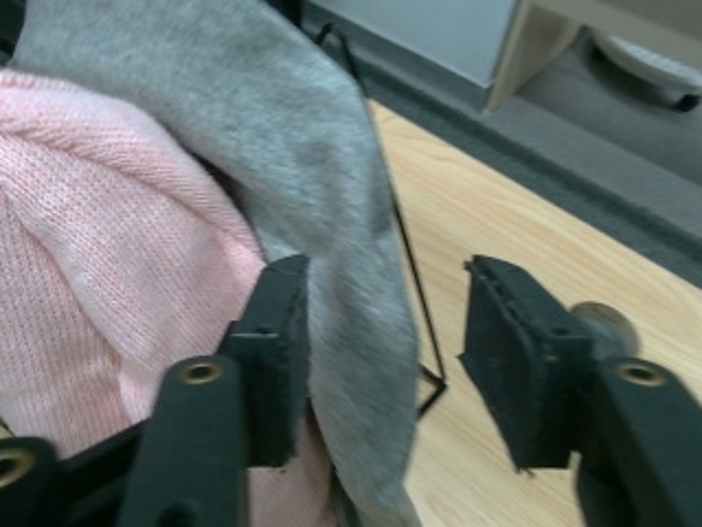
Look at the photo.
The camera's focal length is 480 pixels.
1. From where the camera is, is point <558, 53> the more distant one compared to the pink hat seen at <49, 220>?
Yes.
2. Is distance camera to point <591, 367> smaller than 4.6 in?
Yes.
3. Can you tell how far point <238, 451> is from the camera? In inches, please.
2.1 in.
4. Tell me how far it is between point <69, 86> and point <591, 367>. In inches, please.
4.8 in.
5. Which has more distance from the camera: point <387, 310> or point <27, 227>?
Point <387, 310>.
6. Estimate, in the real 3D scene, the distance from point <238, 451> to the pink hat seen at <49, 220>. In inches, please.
3.0 in.
